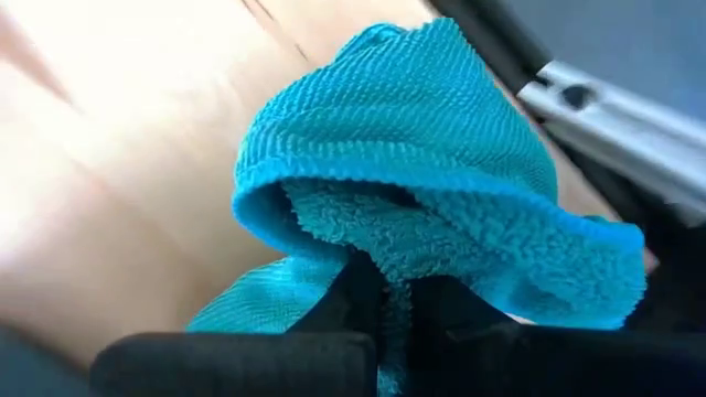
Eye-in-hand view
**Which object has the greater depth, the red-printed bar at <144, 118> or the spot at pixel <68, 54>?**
I don't see the red-printed bar anywhere in the frame.

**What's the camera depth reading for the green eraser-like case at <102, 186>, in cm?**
I can't see the green eraser-like case here.

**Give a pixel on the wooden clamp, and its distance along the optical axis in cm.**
There isn't a wooden clamp in this view.

**Say the depth of the spot at pixel <603, 272>. (in cm)**
9.2cm

**Locate the teal towel with one point.**
<442, 210>

